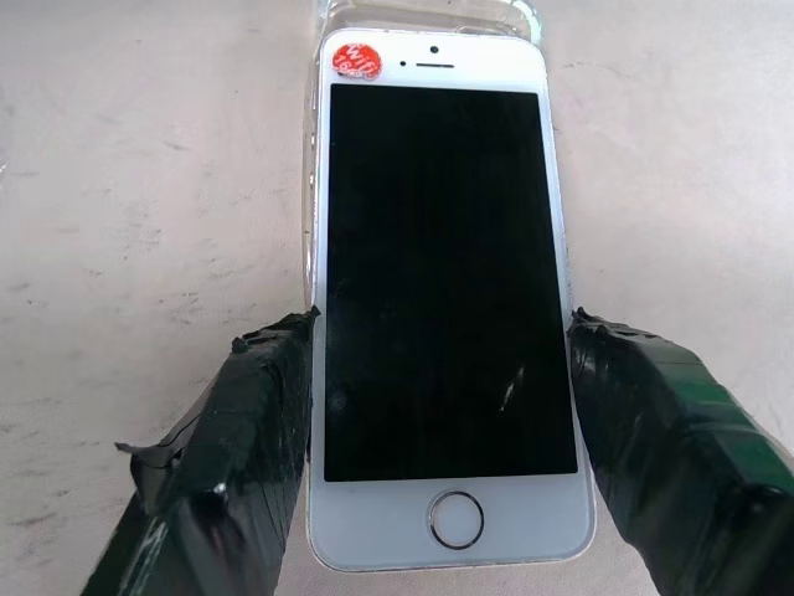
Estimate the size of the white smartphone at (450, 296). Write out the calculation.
True size ≈ 12.1 cm
Edges: (450, 34), (450, 565)
Size in the image = 565 − 34 = 531 px
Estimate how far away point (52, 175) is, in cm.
10.8
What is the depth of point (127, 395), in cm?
10.0
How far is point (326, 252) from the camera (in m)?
0.101
